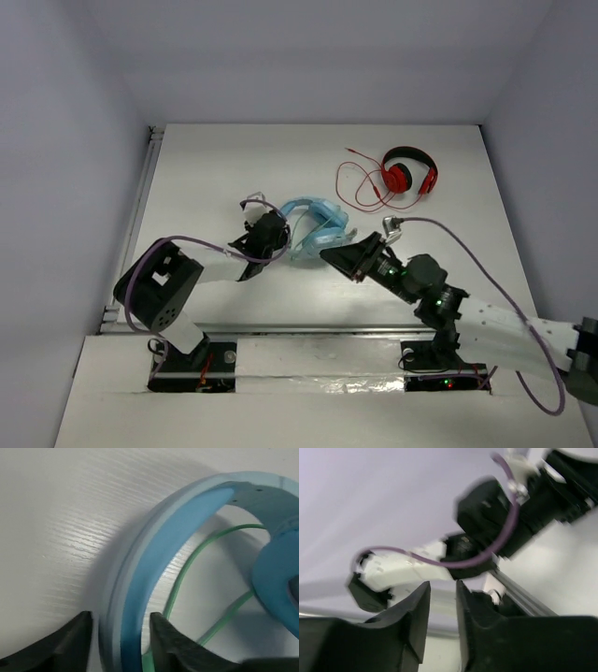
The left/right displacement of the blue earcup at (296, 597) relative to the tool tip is 12.7cm to the right.
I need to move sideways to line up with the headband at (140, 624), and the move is 1.2cm to the right.
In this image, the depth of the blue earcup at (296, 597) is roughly 18.3cm.
